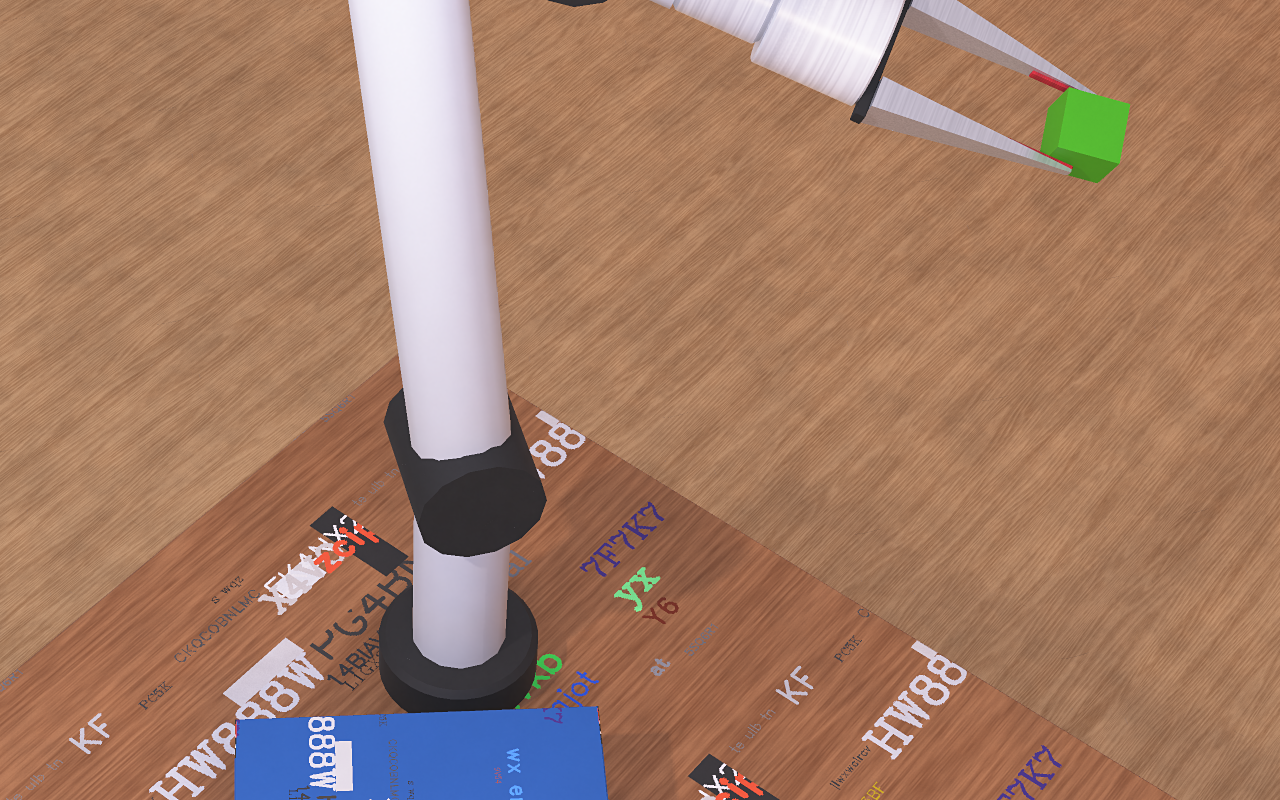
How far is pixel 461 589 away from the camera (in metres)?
1.509

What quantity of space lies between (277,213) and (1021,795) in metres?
1.451

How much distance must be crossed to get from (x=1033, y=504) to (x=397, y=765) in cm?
125.6

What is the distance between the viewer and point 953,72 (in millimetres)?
3054

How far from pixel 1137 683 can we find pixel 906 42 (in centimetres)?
93.5

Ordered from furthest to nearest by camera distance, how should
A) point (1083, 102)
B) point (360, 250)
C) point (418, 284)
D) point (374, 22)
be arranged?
point (360, 250) → point (1083, 102) → point (418, 284) → point (374, 22)

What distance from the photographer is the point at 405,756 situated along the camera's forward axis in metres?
1.471

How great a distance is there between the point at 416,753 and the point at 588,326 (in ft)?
4.231

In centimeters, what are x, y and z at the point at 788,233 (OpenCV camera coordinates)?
(15.9, -17.9, 284.9)

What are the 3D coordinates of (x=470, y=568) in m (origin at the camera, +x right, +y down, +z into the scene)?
(-0.096, 0.095, 1.497)

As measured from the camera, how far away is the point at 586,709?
4.926 feet

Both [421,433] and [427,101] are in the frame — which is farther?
[421,433]

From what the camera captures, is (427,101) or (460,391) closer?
(427,101)

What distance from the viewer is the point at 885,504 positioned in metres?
2.592

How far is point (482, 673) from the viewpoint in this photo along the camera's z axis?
1561 millimetres

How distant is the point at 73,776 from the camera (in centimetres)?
153.4

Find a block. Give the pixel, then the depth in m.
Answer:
(1086, 133), 1.414 m

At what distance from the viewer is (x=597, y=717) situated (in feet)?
4.915
